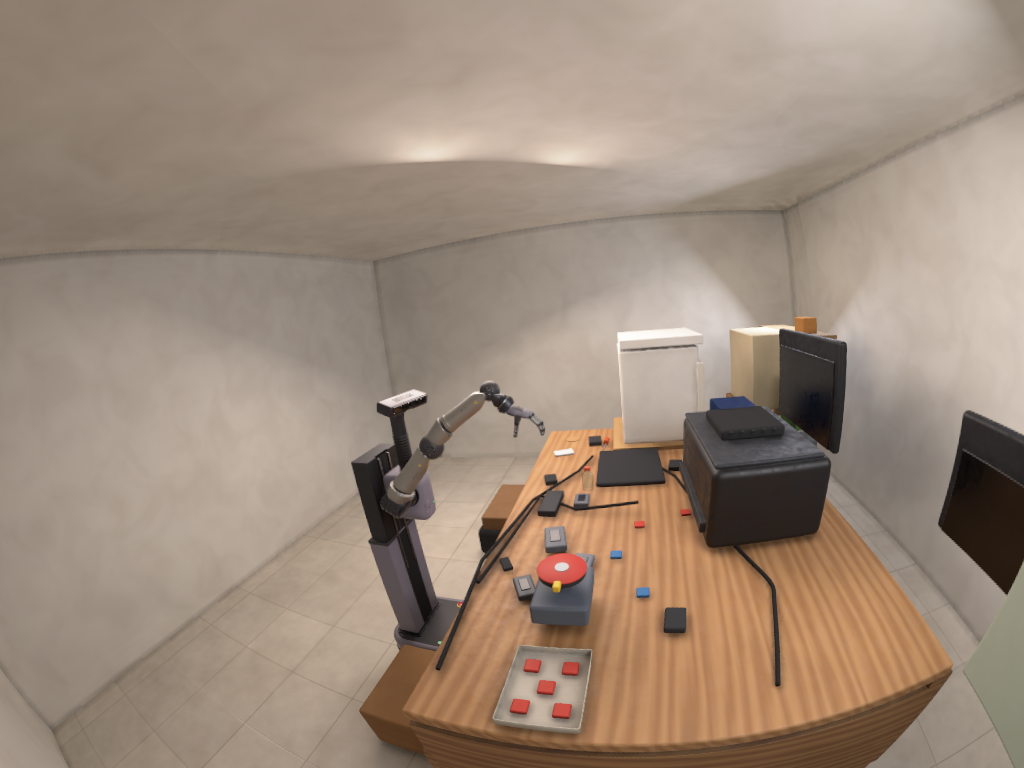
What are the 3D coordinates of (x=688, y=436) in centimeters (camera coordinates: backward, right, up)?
(-173.2, 85.1, -25.3)

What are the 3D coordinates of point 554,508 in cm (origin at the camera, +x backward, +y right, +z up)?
(-178.4, 20.3, -59.4)

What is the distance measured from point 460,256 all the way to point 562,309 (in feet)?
4.32

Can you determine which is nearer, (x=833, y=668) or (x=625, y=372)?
(x=833, y=668)

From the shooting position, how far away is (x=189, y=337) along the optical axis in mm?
2133

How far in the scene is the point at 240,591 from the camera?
7.155 feet

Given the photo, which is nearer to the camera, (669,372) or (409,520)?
(409,520)

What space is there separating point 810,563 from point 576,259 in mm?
3552

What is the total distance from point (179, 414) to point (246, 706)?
6.382 feet

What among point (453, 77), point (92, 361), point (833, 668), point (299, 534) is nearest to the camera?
point (833, 668)

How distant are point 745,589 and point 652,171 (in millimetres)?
2514

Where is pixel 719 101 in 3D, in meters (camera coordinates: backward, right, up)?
(-1.240, 0.928, 1.264)

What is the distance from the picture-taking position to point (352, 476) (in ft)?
12.89

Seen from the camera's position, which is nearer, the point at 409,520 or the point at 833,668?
the point at 833,668

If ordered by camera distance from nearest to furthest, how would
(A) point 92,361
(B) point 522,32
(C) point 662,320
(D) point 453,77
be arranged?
(B) point 522,32
(D) point 453,77
(A) point 92,361
(C) point 662,320

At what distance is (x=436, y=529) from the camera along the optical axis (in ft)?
10.23

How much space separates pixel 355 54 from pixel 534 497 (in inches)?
80.16

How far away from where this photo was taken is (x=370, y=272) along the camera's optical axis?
4.48 meters

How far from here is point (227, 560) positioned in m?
2.22

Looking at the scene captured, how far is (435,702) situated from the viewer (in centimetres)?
79.6

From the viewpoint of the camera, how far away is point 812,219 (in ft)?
8.68

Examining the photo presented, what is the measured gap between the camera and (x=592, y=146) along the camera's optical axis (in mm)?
1852

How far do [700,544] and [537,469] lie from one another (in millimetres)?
1182
